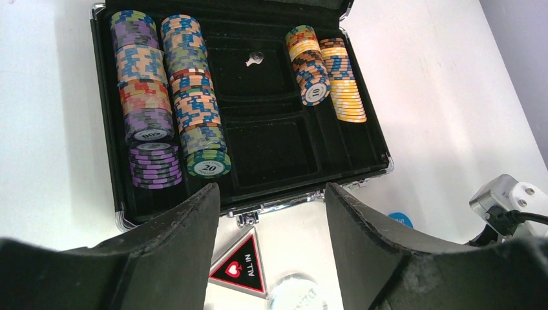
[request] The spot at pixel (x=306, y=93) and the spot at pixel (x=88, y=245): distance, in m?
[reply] Around 0.262 m, point to point.
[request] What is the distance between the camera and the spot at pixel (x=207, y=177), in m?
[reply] Maybe 0.266 m.
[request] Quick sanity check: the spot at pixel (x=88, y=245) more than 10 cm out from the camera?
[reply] Yes
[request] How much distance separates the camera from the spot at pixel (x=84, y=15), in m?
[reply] Looks like 0.274 m.
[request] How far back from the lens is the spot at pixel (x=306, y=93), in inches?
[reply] 12.9 in, roughly.
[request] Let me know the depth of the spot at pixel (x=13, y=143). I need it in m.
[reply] The camera is 0.223 m from the spot at pixel (x=13, y=143).
